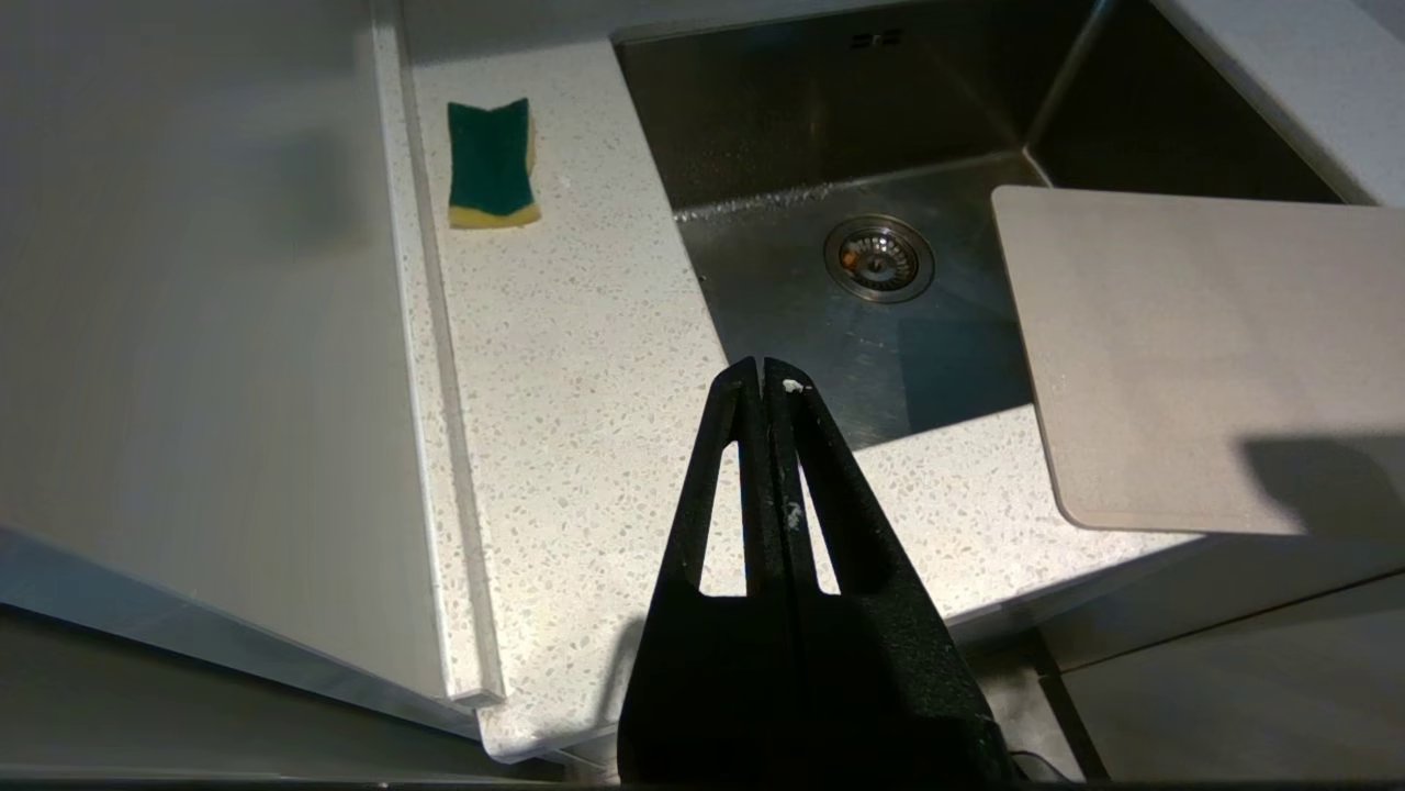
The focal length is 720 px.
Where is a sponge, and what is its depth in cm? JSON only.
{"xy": [490, 133], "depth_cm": 47.1}
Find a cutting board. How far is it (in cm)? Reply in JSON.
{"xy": [1212, 309], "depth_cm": 46.9}
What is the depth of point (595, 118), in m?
0.516
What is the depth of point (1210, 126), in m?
0.622
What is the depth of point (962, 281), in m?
0.743
